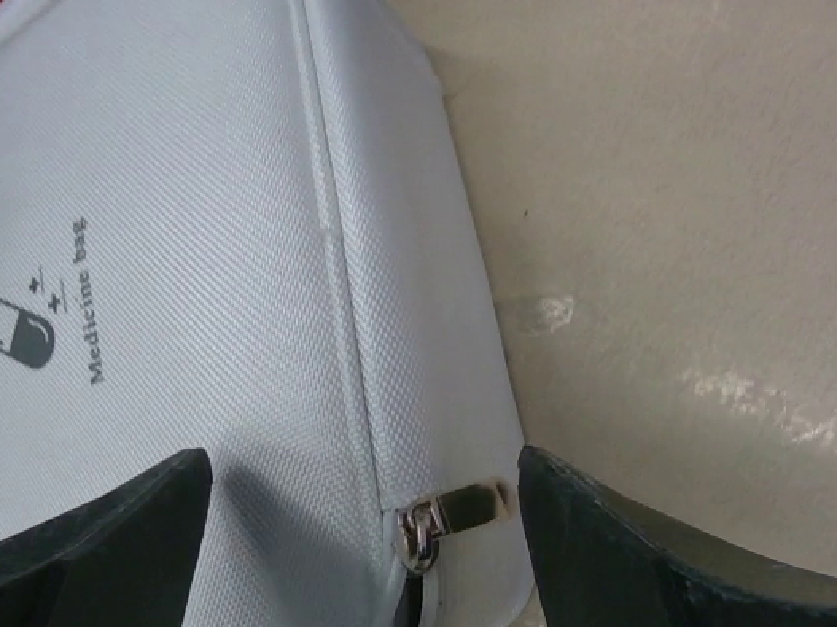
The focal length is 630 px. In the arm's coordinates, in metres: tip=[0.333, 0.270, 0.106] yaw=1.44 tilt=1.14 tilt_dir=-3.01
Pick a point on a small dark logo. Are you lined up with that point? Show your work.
Small dark logo: at (19, 333)
Going straight down, the gripper lands at: (360, 462)
Offset right in the image ~ -0.119 m
Offset up in the image ~ 0.045 m
Image right, in the arm's axes = (cos(yaw), sin(yaw)) = (cos(1.44), sin(1.44)) = (0.130, 0.991)
Image up, in the arm's axes = (-sin(yaw), cos(yaw)) = (-0.991, 0.130)
Move = offset right * image right + offset up * image up = -0.119 * (0.130, 0.991) + 0.045 * (-0.991, 0.130) = (-0.060, -0.112) m
Target = tip + move = (0.333, 0.270) + (-0.060, -0.112) = (0.273, 0.158) m
Distance to move = sqrt((-0.060)**2 + (-0.112)**2) = 0.127 m
Lined up (within 0.02 m)? 0.127 >= 0.02, so no
